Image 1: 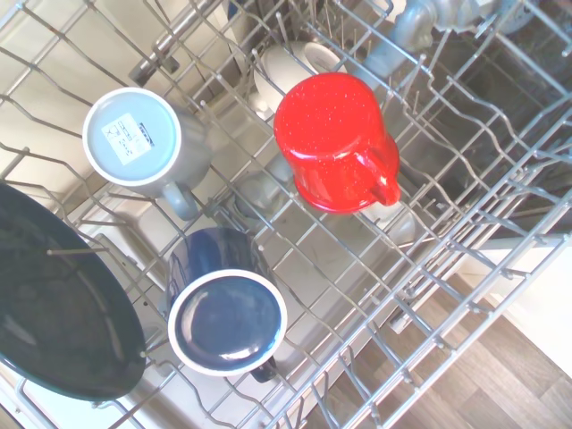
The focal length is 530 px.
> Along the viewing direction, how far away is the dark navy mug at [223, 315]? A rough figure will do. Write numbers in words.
three hundred eighty-seven millimetres
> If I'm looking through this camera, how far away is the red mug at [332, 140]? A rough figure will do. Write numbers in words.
three hundred seventy-nine millimetres
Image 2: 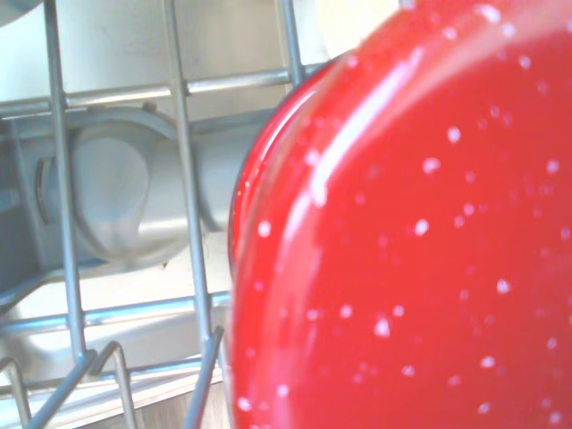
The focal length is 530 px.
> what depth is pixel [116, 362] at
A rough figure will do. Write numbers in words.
one hundred sixty-three millimetres
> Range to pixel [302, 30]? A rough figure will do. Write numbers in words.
four hundred twenty-four millimetres
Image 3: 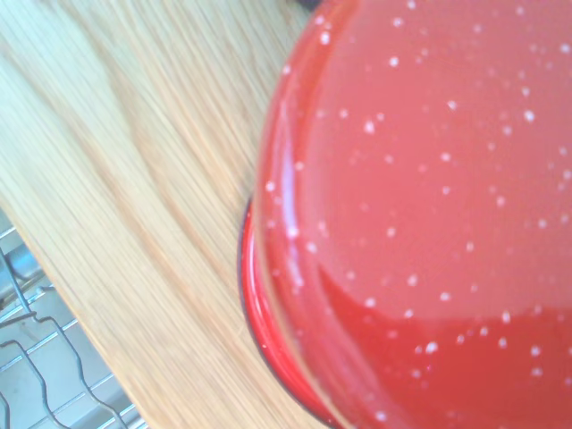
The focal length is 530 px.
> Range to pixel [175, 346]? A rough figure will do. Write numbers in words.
one hundred thirty-eight millimetres
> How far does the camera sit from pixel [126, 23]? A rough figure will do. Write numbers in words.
one hundred forty millimetres
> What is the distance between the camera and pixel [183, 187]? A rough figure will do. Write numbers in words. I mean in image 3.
one hundred forty millimetres
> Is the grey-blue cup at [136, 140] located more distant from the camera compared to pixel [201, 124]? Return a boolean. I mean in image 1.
false
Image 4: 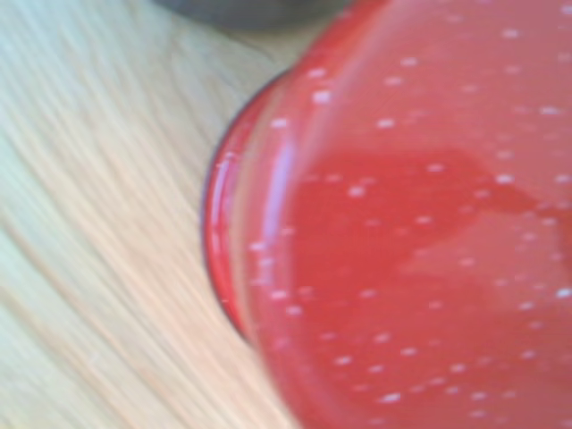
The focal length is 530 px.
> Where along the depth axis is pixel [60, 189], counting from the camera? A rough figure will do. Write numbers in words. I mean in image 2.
one hundred thirty-nine millimetres
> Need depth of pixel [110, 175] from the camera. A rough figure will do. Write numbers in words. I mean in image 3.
one hundred thirty-eight millimetres
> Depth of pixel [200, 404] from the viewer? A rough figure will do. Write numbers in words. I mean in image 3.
one hundred thirty-nine millimetres
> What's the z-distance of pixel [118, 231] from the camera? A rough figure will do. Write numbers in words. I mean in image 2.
one hundred forty-six millimetres
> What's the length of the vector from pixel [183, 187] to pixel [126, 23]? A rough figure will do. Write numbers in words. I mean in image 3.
forty-five millimetres
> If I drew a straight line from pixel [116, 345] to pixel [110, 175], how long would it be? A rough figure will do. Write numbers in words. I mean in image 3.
forty-three millimetres
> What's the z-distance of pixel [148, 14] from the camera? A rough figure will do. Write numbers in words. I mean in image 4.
one hundred thirty-one millimetres
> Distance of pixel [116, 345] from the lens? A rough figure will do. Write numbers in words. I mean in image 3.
one hundred thirty-six millimetres
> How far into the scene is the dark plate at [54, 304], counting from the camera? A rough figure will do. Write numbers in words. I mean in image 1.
four hundred three millimetres
